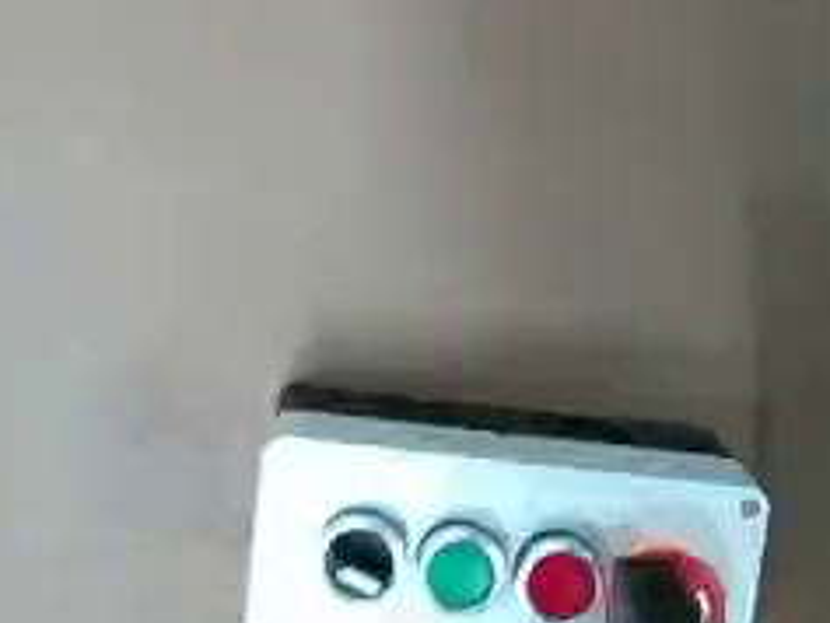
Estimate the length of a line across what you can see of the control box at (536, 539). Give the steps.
Physical size ~ 17.3 cm
Edge pixels: (253, 509), (765, 564)
Size in pixels = sqrt((765 - 253)**2 + (564 - 509)**2) = 515 px
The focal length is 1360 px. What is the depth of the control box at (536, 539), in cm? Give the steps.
Depth = focal length * physical size / size in pixels = 1360 * 17.3 / 515 = 45.7 cm
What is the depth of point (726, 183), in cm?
51.0
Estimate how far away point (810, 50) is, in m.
0.51
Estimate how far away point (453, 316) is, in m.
0.52
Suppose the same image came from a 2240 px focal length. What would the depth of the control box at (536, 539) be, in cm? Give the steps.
Depth = focal length * physical size / size in pixels = 2240 * 17.3 / 515 = 75.2 cm
